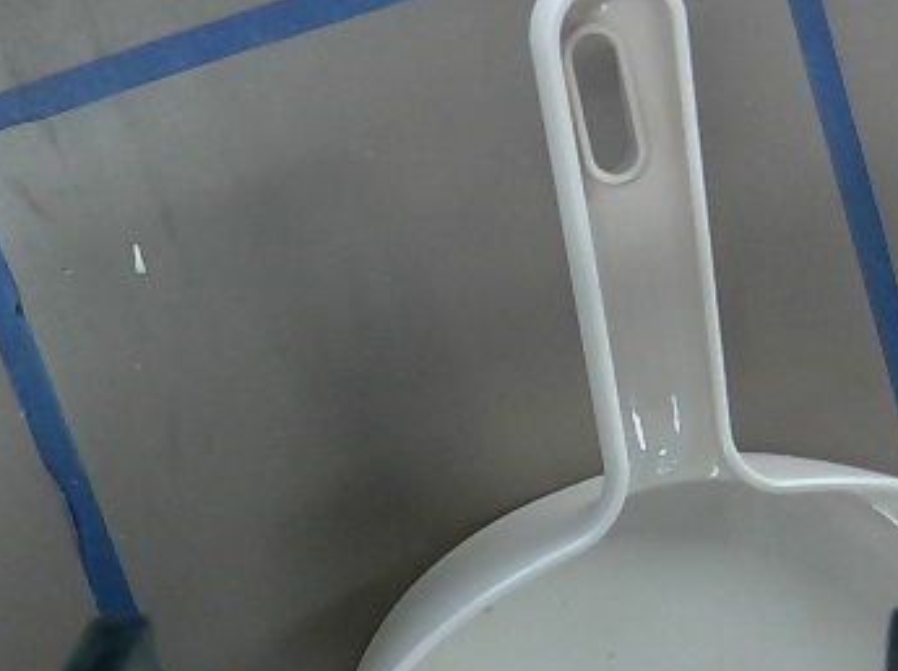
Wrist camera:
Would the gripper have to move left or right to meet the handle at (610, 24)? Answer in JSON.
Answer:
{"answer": "right"}
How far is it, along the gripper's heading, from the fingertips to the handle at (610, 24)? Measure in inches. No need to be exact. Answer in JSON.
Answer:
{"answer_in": 5}
